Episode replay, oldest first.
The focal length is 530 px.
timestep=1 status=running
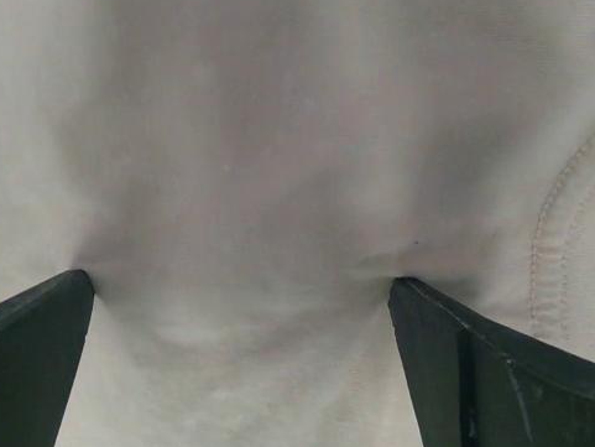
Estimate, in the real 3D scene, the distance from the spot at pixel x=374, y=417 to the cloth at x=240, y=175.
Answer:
86 millimeters.
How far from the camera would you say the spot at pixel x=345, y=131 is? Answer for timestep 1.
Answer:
129 millimeters.
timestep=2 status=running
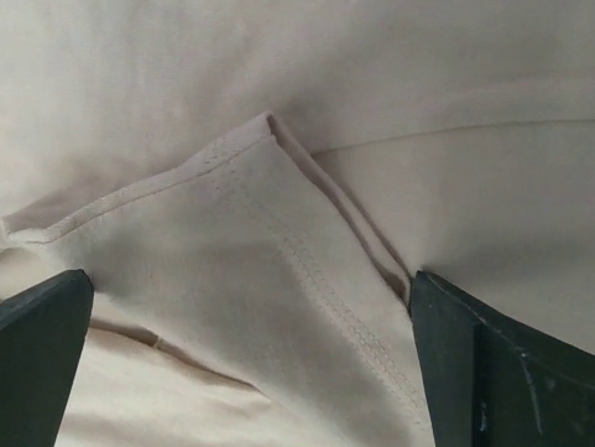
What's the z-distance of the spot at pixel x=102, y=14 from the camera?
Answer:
164 millimeters.
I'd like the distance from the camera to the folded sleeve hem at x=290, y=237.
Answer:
155 millimeters.
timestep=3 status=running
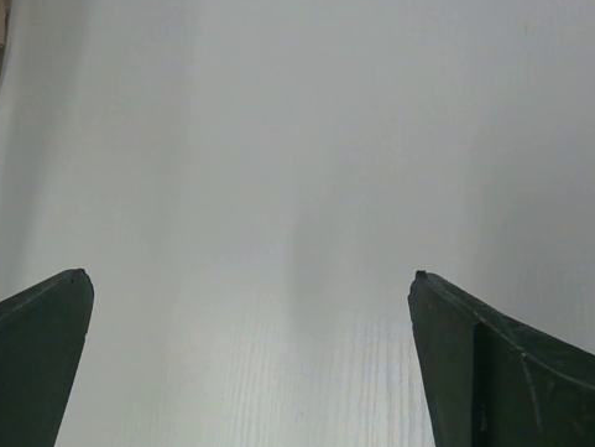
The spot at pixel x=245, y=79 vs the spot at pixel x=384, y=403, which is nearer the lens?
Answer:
The spot at pixel x=384, y=403.
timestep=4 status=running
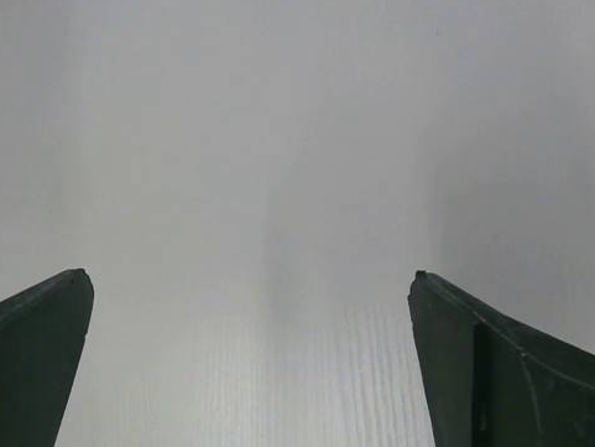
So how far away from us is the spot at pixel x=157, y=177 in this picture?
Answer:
348 millimeters.
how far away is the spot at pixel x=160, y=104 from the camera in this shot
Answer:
359 millimeters.
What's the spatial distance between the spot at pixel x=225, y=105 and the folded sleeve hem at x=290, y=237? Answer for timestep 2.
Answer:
44 millimeters.
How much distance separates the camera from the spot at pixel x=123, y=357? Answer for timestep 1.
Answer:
157 millimeters.
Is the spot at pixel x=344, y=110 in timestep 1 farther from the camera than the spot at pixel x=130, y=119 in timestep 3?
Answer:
No.
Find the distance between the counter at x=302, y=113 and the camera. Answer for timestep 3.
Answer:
324 millimeters.
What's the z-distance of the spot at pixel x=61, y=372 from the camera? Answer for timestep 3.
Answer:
127 millimeters.
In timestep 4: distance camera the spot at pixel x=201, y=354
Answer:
309 millimeters.
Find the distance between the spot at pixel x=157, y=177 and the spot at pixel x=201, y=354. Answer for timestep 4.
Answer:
120 millimeters.
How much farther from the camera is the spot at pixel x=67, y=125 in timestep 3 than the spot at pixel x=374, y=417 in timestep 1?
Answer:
288 millimeters.
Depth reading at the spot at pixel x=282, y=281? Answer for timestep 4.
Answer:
291 millimeters.
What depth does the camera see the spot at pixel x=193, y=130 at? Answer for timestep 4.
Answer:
340 millimeters.
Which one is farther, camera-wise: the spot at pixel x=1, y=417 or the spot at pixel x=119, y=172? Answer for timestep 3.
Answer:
The spot at pixel x=119, y=172.
